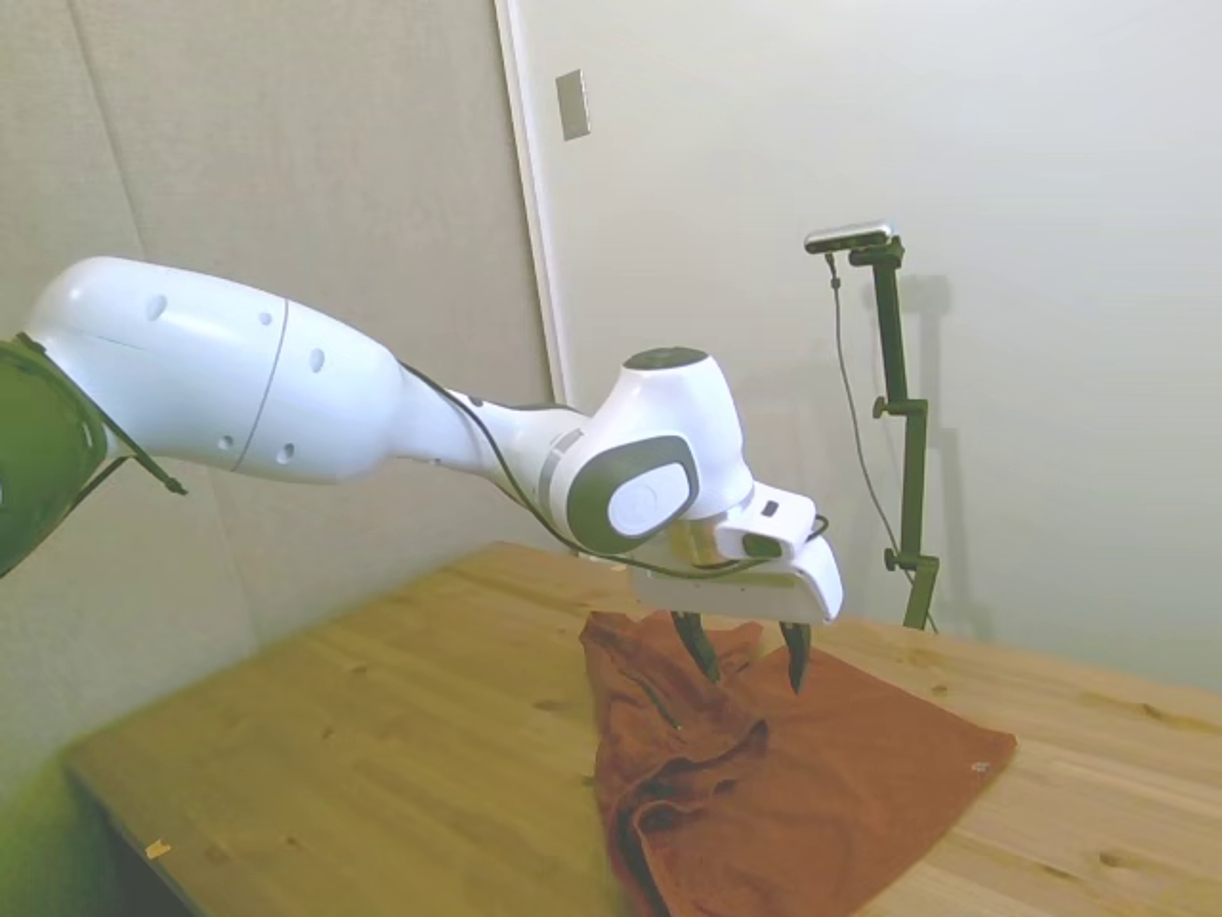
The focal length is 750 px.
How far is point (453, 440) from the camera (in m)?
0.60
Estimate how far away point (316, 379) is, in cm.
42.1
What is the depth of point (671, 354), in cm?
59.2
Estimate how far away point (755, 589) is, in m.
0.66
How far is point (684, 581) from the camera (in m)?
0.69
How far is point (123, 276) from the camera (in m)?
0.39
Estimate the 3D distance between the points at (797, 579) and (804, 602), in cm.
2.4
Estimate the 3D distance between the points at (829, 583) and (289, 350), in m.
0.44
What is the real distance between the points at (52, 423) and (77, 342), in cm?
5.5
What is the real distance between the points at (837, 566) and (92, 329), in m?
0.55
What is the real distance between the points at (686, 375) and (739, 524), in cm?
13.3
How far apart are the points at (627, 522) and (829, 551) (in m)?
0.19
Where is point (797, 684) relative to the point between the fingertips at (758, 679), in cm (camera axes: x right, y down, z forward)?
2.8, -0.6, -3.8
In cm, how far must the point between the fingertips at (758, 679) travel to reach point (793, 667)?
5.7
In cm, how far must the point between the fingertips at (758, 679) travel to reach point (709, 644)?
5.9
